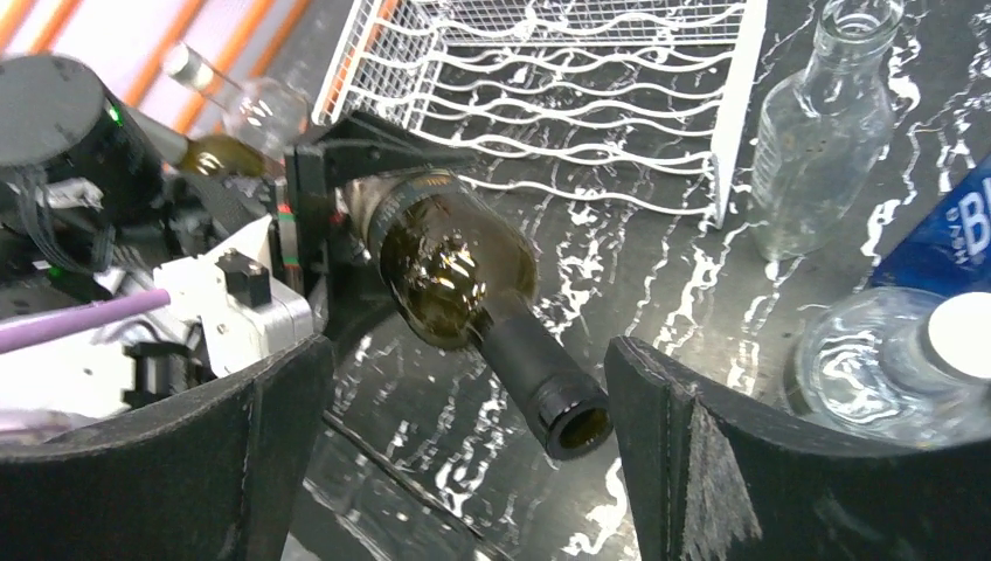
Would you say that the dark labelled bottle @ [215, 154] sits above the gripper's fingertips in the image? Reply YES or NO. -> YES
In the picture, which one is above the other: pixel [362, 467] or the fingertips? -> the fingertips
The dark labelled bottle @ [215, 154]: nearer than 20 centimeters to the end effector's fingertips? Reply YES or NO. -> NO
